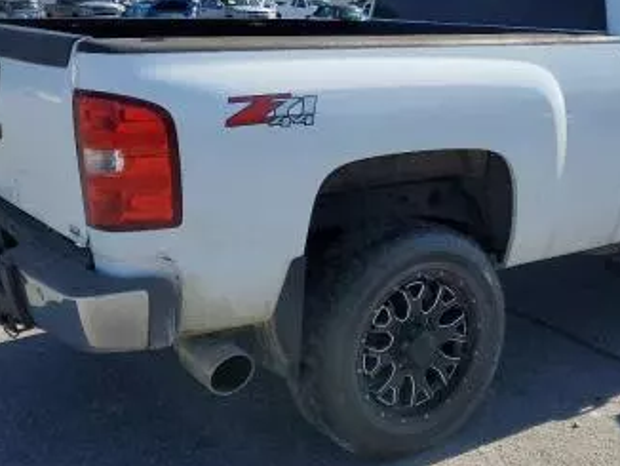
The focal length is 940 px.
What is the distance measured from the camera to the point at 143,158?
2.83 meters

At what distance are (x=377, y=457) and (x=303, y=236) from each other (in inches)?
38.8

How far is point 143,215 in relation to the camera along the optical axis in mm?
2880

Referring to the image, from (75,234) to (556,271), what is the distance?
369 centimetres

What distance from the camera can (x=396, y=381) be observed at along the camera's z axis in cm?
358

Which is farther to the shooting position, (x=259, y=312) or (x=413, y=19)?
(x=413, y=19)

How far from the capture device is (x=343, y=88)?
3080 mm

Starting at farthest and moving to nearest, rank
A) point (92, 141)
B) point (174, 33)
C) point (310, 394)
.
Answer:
point (174, 33), point (310, 394), point (92, 141)

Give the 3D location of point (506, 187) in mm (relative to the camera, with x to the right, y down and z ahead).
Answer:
(779, -180, 3648)

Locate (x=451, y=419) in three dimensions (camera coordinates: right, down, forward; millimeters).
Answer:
(561, 736, 3693)

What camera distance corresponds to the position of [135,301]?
289 centimetres

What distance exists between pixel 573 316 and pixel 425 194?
1.83 metres

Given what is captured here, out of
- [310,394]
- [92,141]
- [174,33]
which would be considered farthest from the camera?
[174,33]

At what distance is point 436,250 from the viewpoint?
345 centimetres

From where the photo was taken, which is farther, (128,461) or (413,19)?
(413,19)

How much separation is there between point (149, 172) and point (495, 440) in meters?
1.84

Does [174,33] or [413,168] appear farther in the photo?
[174,33]

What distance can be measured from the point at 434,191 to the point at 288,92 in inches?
39.8

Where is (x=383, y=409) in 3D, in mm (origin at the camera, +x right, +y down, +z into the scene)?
(277, 661, 3530)

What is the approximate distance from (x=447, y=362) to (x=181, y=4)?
30.8 meters

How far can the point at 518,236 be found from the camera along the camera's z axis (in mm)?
3680

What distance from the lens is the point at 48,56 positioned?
119 inches

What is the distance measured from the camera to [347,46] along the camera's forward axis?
10.4 ft
